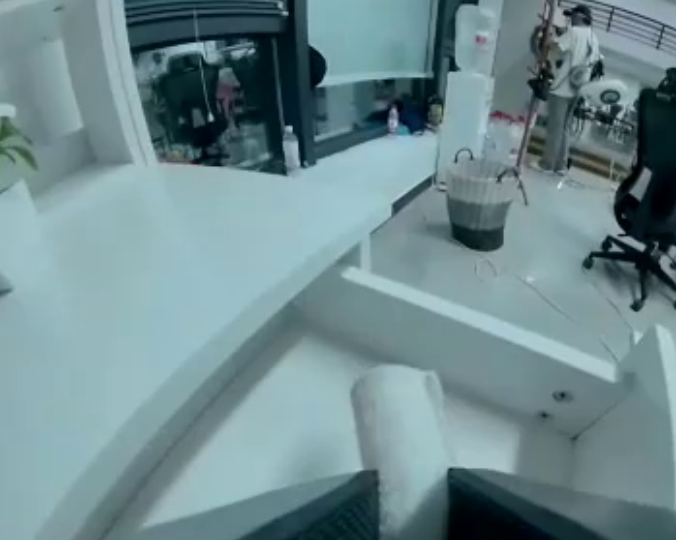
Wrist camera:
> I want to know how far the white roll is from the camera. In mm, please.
96 millimeters
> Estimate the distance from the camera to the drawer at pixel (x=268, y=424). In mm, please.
208 millimeters
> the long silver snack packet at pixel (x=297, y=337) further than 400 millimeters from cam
Long silver snack packet not found
